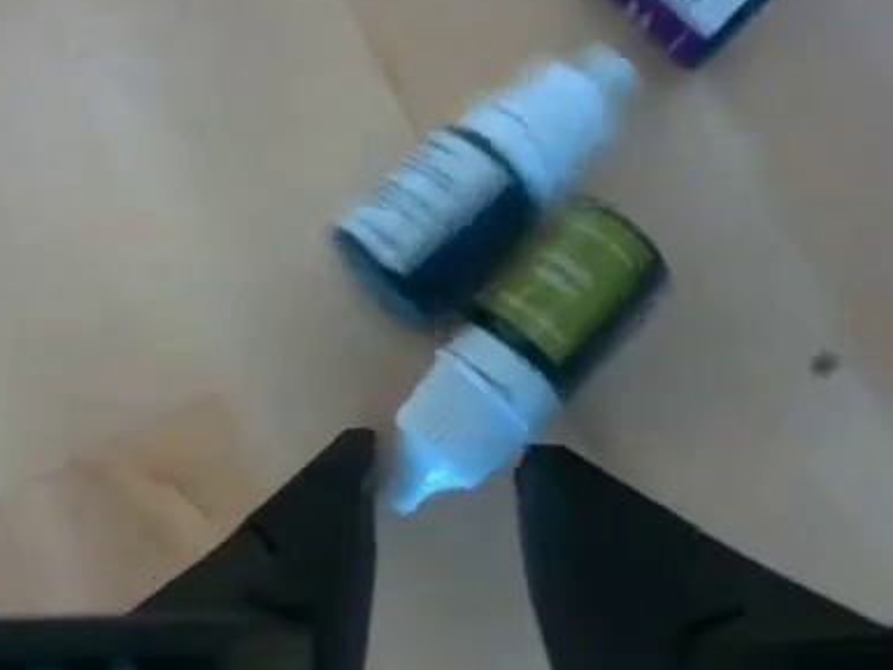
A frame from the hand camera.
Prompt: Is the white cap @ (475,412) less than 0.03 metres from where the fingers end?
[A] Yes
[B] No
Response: A

